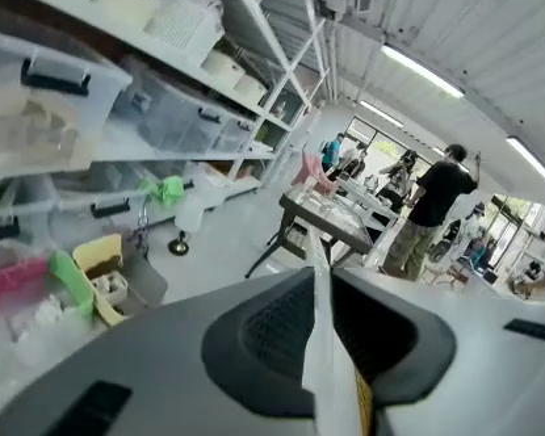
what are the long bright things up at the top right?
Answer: ceiling lights
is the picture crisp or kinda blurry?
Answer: it's fairly soft and blurry, especially around the edges.
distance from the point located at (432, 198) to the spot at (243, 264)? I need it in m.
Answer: 1.8 m.
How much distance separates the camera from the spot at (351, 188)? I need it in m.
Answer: 2.1 m.
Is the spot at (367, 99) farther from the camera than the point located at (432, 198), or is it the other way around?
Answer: The spot at (367, 99).
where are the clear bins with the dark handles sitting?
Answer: they're on the white shelves at the left.
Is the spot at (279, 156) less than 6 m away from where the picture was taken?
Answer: Yes.
